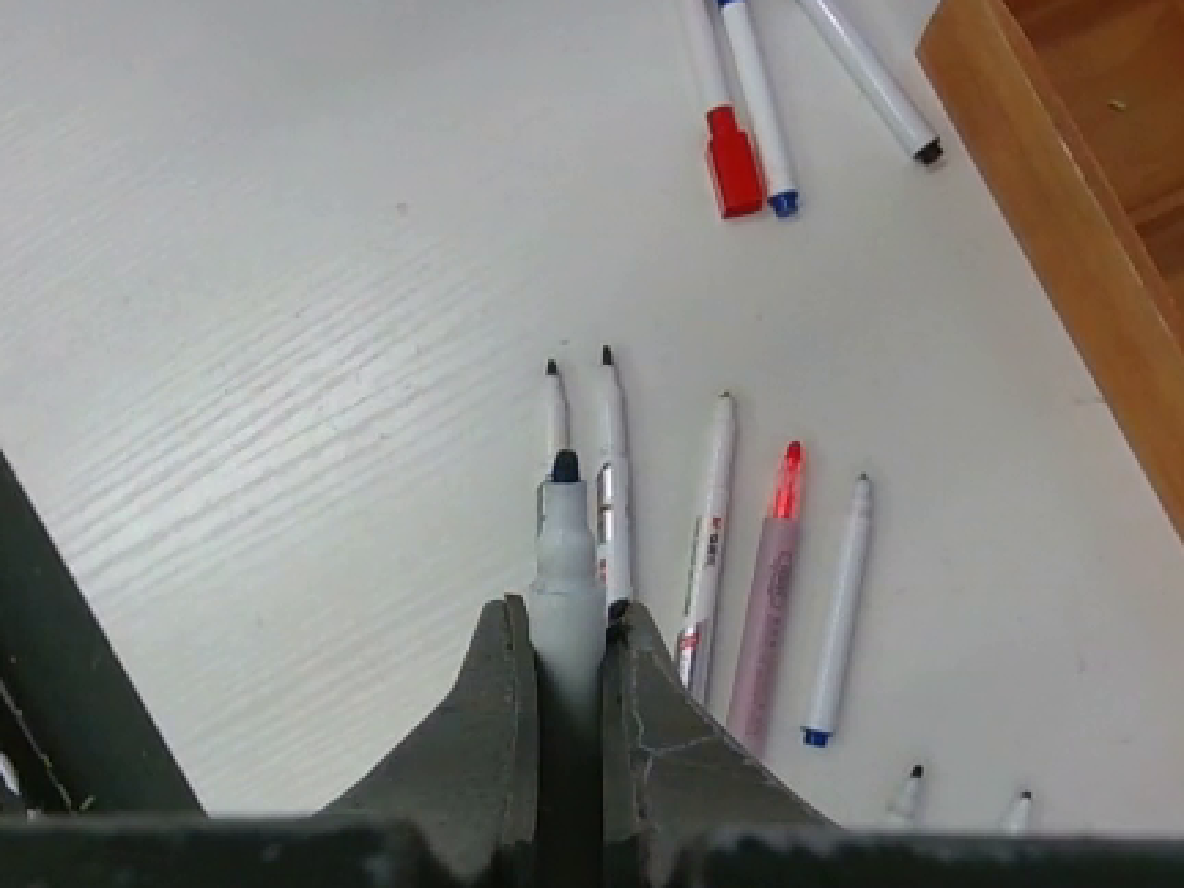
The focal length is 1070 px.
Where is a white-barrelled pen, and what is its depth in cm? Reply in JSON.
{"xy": [716, 483], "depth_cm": 32.9}
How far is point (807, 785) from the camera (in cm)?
32.4
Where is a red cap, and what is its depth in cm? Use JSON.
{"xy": [735, 174], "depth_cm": 33.8}
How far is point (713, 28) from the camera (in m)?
0.350
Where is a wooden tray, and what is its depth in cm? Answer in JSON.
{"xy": [1174, 72], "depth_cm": 34.6}
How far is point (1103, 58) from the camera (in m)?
0.347
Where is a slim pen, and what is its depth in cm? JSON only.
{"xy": [766, 618], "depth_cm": 32.3}
